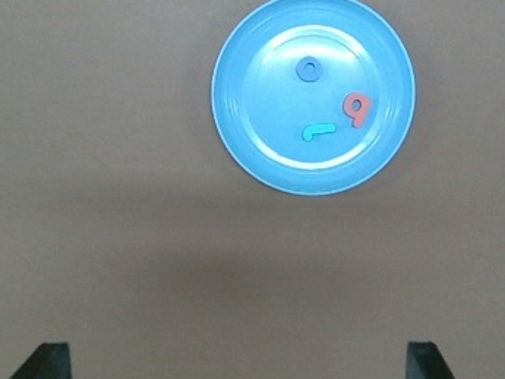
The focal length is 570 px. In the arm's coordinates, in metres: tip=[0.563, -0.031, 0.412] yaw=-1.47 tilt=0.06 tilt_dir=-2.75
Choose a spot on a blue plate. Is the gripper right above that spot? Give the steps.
Blue plate: at (258, 135)
Going straight down, the gripper lands at: (260, 144)
Error right in the picture ≈ -0.001 m
Error up in the picture ≈ 0.008 m
Picture right, in the arm's axes = (cos(yaw), sin(yaw)) = (cos(-1.47), sin(-1.47)) = (0.101, -0.995)
Picture up, in the arm's axes = (-sin(yaw), cos(yaw)) = (0.995, 0.101)
Move = error right · picture right + error up · picture up = -0.001 · (0.101, -0.995) + 0.008 · (0.995, 0.101) = (0.008, 0.002) m
Goal = tip + move = (0.563, -0.031) + (0.008, 0.002) = (0.571, -0.029) m
Length of the move = √(0.008² + 0.002²) = 0.008 m
Lined up (within 0.02 m)? 0.008 < 0.02, so yes
